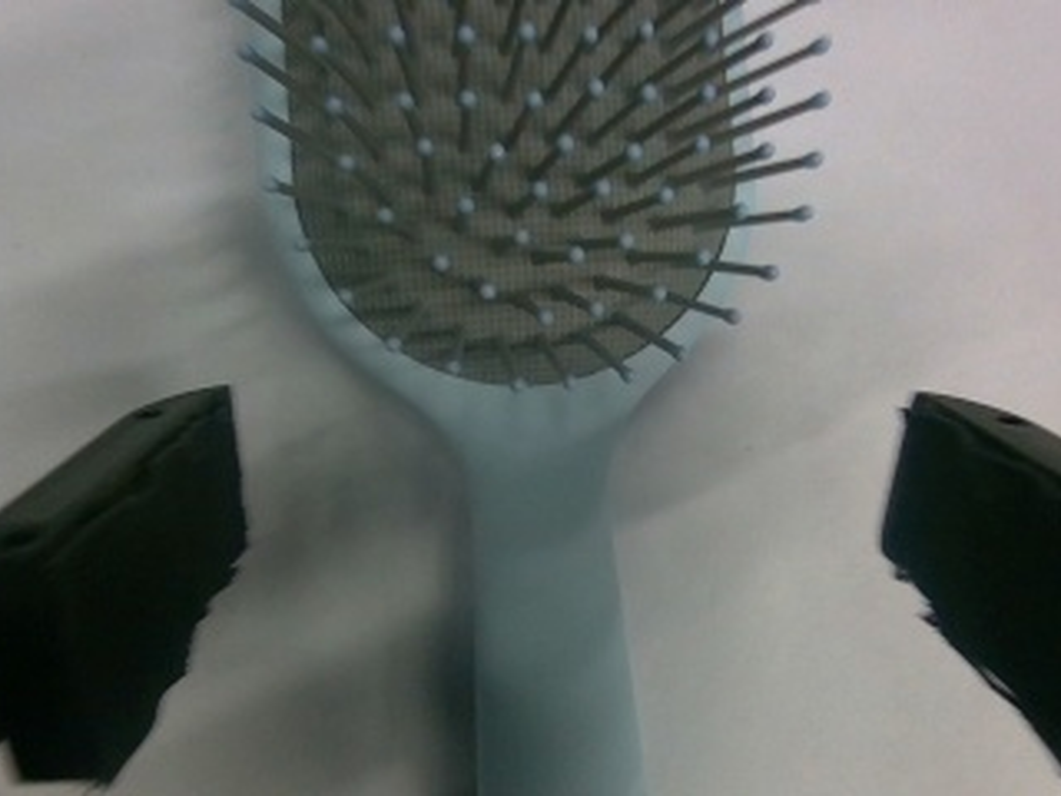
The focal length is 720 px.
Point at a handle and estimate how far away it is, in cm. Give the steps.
Location: (558, 721)
Endpoints: (476, 618), (622, 613)
Apparent size = √((622 − 476)² + (618 − 613)²) = 146 px
Physical size ≈ 2.2 cm
Depth = focal length × physical size / apparent size = 720 × 2.2 / 146 = 10.8 cm
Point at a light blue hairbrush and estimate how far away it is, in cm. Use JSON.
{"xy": [515, 160], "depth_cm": 8.9}
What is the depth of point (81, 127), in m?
0.11
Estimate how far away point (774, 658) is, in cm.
12.7
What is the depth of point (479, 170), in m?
0.09
